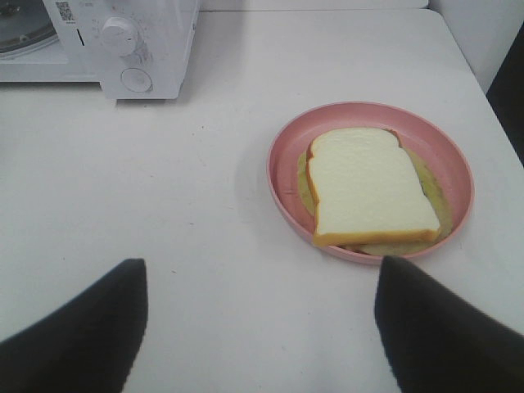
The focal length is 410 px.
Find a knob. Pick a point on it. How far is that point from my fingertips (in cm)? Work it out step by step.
Where the fingertips would meet: pixel (262, 287), depth ~ 12.0 cm
Knob: pixel (120, 36), depth ~ 43.4 cm
Forward = object depth - fingertip depth = 43.4 - 12.0 = 31.4 cm
Right of the fingertips ~ -14.9 cm
Down from the fingertips ~ -18.4 cm
Straight-line distance = sqrt(forward**2 + right**2 + down**2) = sqrt(31.4**2 + (-14.9)**2 + (-18.4)**2) = 39.3 cm
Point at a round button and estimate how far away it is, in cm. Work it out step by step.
Location: (135, 79)
Edges: (121, 80), (151, 80)
Apparent size = 151 - 121 = 30 px
True size ~ 3.6 cm
Distance = focal length * true size / apparent size = 410 * 3.6 / 30 = 49.2 cm
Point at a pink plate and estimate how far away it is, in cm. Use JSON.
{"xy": [419, 135], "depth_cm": 46.5}
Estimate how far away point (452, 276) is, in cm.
37.8
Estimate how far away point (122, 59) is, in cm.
47.5
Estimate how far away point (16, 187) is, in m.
0.455
